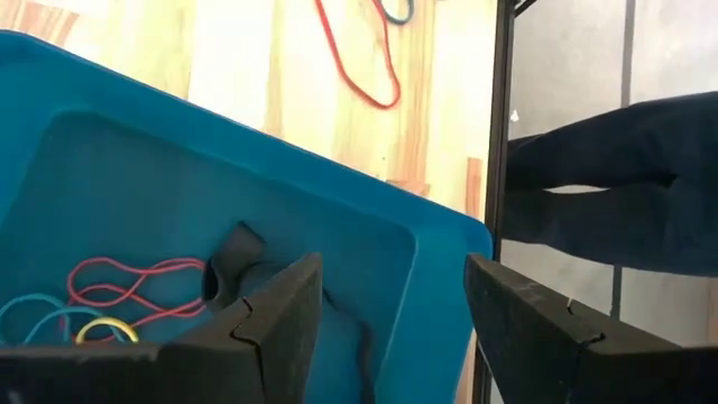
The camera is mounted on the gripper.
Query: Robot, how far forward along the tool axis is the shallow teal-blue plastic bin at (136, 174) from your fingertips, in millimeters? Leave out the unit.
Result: 93
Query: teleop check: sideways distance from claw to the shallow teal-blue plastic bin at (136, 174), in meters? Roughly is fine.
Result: left: 0.13
